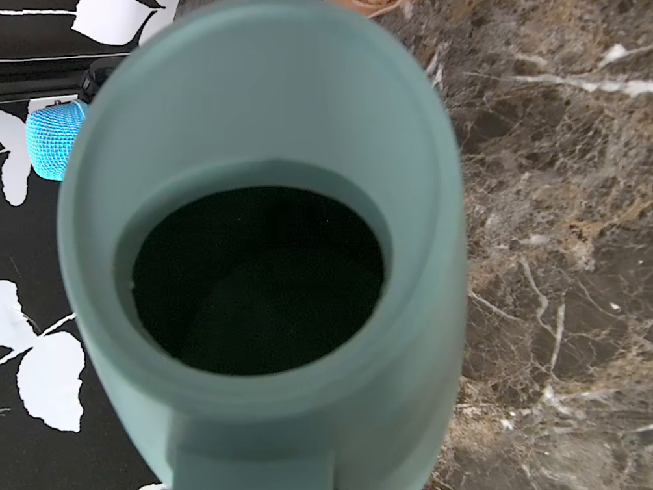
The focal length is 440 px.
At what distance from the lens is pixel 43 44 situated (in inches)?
18.33

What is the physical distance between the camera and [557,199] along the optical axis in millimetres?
282

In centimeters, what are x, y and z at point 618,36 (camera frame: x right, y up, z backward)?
(13.9, 9.5, -24.6)

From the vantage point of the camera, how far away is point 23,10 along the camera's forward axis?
42.1 cm

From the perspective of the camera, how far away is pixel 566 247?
28.5 centimetres

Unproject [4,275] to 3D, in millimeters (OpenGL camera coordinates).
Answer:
(-326, -28, -392)

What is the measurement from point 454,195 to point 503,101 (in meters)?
0.243

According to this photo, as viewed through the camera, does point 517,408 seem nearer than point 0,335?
Yes

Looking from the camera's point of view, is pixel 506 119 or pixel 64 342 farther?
pixel 64 342

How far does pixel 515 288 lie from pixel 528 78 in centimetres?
12.1

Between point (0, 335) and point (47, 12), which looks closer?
point (0, 335)

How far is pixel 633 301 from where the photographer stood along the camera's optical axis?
268 mm

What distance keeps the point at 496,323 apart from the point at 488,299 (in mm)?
17

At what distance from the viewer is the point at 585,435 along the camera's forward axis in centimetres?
30.3

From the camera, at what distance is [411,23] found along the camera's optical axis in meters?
0.316

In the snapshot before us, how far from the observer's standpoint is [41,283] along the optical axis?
0.409m

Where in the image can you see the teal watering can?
(264, 107)

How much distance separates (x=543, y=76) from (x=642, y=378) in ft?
0.548
